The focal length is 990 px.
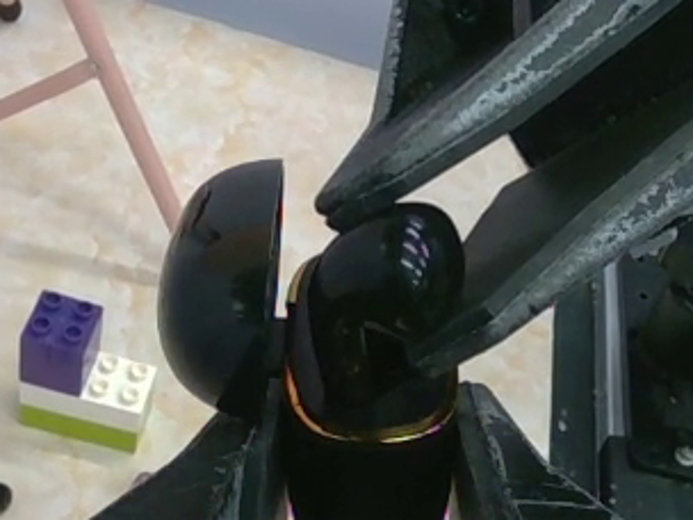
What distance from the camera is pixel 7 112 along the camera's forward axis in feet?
1.913

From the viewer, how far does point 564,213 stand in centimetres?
12.4

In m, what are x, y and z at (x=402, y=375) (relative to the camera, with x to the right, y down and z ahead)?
(0.007, 0.014, 0.119)

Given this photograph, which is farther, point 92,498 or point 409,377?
point 92,498

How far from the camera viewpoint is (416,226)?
0.111 meters

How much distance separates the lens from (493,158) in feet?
2.617

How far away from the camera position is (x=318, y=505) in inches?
5.04

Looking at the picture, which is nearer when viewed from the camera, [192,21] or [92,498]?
[92,498]

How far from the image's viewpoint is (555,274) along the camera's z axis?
0.117 metres

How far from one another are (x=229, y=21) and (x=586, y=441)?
0.507 m

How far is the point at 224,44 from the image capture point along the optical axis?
0.825 metres

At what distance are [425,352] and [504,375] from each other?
0.533m

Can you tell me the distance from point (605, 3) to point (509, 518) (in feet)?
0.208

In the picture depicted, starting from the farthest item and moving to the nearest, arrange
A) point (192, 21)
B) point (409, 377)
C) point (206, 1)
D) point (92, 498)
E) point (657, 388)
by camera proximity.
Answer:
point (206, 1) → point (192, 21) → point (657, 388) → point (92, 498) → point (409, 377)

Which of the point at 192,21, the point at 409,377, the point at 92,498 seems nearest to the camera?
the point at 409,377

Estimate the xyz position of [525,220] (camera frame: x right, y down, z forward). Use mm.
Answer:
(24, -5, 131)

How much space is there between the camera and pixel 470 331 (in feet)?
0.373

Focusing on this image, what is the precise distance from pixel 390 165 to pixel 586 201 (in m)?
0.027

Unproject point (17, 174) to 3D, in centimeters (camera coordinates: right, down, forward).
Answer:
(-22.0, -5.7, 66.2)

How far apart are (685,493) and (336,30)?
50.7 centimetres

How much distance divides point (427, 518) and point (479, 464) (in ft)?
0.080

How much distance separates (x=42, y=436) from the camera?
52.8cm
